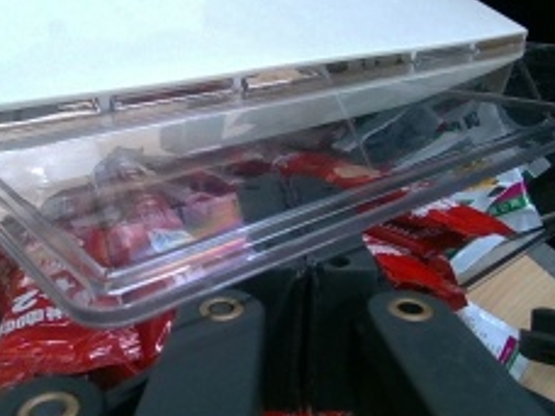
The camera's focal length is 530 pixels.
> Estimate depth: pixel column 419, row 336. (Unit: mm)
Around 70 mm.
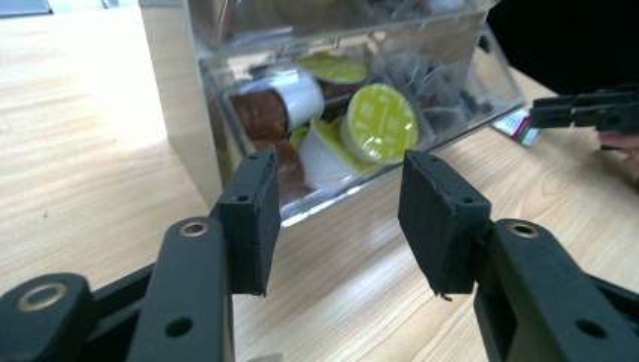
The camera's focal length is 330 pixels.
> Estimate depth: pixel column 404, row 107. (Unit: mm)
Around 224 mm.
